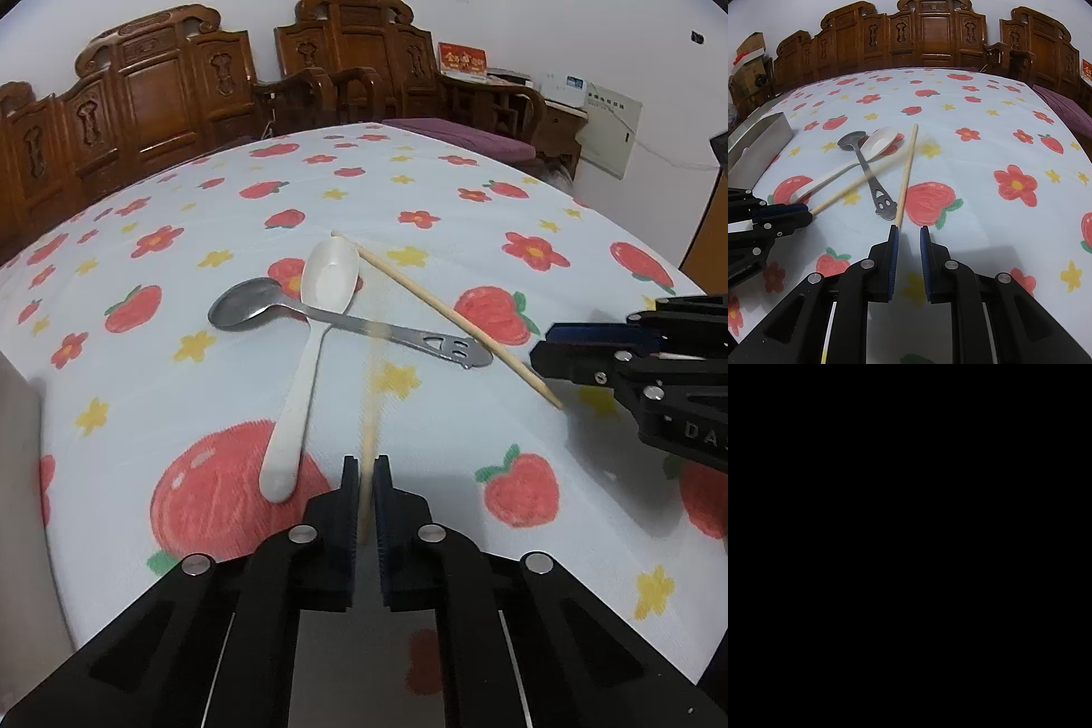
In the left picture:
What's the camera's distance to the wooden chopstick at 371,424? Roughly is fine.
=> 14 centimetres
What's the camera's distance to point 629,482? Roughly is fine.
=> 12 centimetres
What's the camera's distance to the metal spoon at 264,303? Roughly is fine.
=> 18 centimetres
